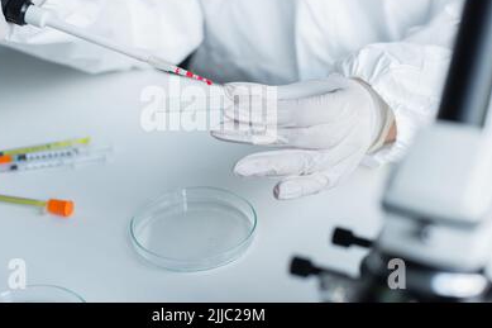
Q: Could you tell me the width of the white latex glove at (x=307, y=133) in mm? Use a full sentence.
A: Width-wise, the white latex glove at (x=307, y=133) comes in at 82 millimeters.
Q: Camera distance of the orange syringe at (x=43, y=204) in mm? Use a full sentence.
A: The orange syringe at (x=43, y=204) appears at a camera distance of 726 millimeters.
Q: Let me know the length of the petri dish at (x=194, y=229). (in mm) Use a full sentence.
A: The real-world length of the petri dish at (x=194, y=229) comes to approximately 93 millimeters.
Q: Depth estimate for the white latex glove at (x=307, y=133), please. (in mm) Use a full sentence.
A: The camera sees the white latex glove at (x=307, y=133) at a depth of 711 millimeters.
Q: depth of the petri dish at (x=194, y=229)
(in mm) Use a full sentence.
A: Along the camera's viewing axis, the petri dish at (x=194, y=229) is 711 millimeters out.
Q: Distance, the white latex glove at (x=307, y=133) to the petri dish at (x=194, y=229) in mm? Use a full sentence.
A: Taking depth into account, the white latex glove at (x=307, y=133) and the petri dish at (x=194, y=229) are 112 millimeters apart.
